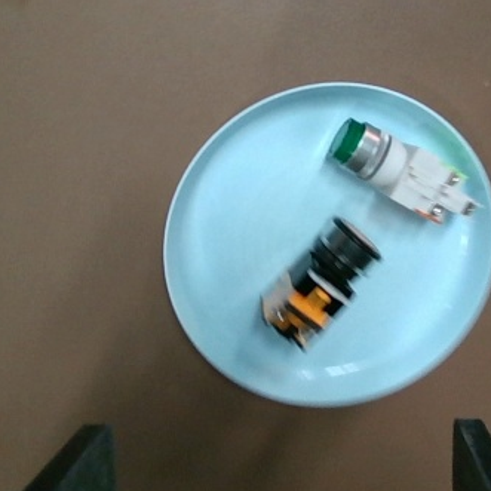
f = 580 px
Q1. How far does the hand have to reach forward to get level with the light blue plate near <261, 189>? Round it.
A1. around 0.16 meters

Q2. how much to move the arm left or right and up or down so it lines up with the light blue plate near <261, 189>
Round it.
A2. 0.02 meters to the left, then 0.06 meters up

